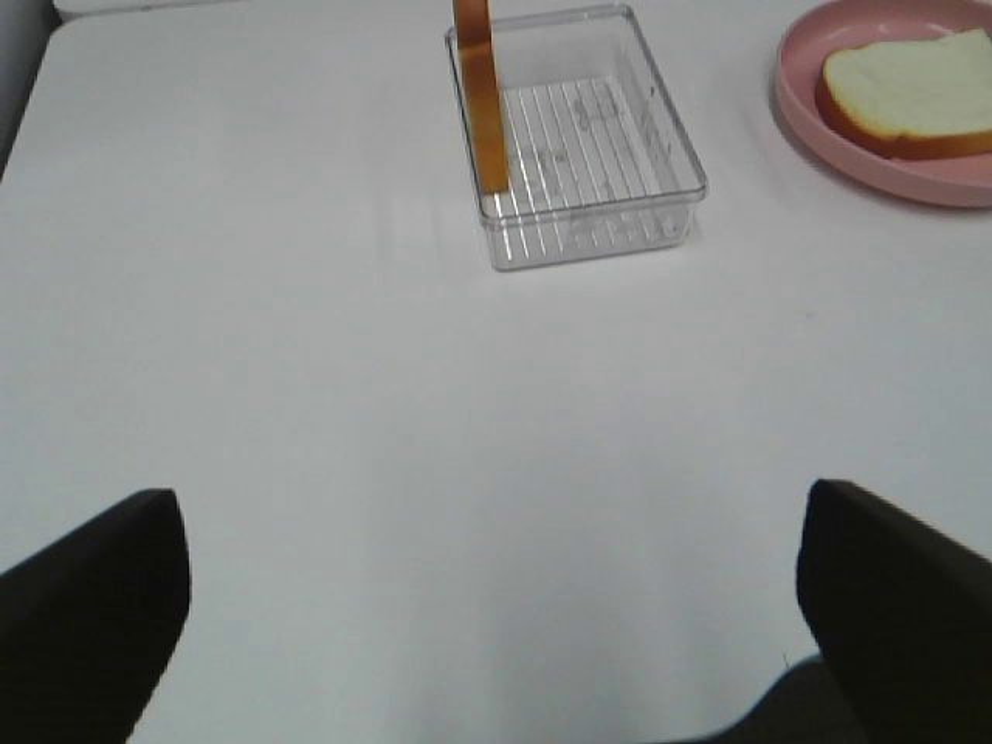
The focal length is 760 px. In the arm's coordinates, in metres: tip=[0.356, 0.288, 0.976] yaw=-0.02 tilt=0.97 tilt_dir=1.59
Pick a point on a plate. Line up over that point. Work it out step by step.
Plate: pixel (952, 182)
Where the gripper would land: below the image
Offset right in the image: about 0.262 m
Offset up in the image: about 0.292 m
Image right, in the arm's axes = (cos(yaw), sin(yaw)) = (cos(-0.02), sin(-0.02)) = (1.000, -0.020)
Image up, in the arm's axes = (-sin(yaw), cos(yaw)) = (0.020, 1.000)
Move = offset right * image right + offset up * image up = 0.262 * (1.000, -0.020) + 0.292 * (0.020, 1.000) = (0.268, 0.287) m
Target = tip + move = (0.356, 0.288) + (0.268, 0.287) = (0.624, 0.575) m
Length of the move = sqrt(0.268^2 + 0.287^2) = 0.393 m
Lined up to begin with (within 0.02 m)? 0.393 >= 0.02, so no
